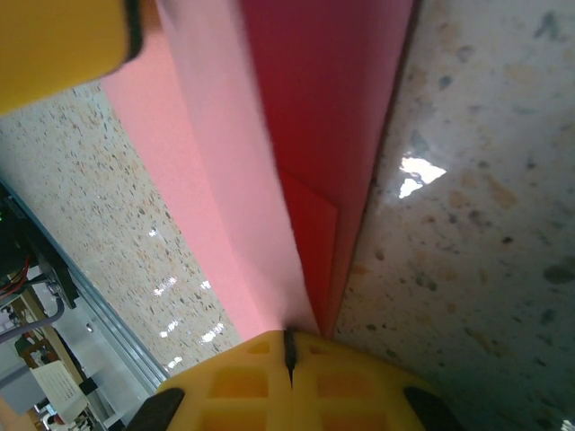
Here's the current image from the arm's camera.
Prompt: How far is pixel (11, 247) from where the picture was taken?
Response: 34.2 cm.

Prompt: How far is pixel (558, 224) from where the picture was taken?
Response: 4.1 cm.

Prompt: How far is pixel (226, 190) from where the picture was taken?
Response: 8.2 cm.

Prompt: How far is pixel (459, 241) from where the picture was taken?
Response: 5.0 cm.

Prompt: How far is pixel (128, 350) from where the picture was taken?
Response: 27.4 cm.

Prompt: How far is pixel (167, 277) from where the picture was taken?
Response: 14.2 cm.

